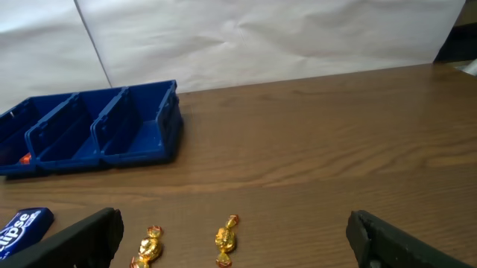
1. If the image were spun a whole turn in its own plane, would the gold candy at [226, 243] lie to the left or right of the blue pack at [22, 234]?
right
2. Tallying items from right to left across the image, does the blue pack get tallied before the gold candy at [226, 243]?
no
